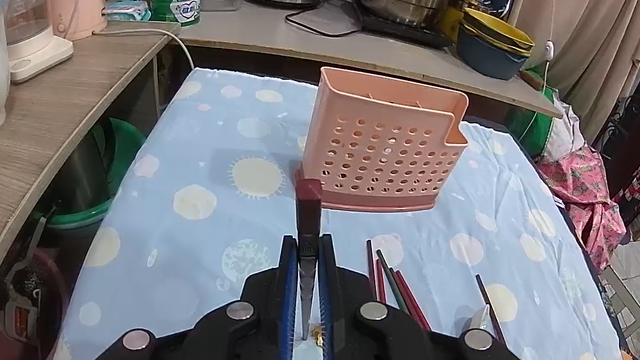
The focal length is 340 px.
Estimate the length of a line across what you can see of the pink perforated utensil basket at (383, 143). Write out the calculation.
Real size ≈ 15.9 cm
Edge pixels: (373, 210), (399, 79)
Size in the image = √((399 − 373)² + (210 − 79)²) = 134 px
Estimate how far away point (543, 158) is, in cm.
92.1
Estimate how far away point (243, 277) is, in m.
0.308
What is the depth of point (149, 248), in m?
0.304
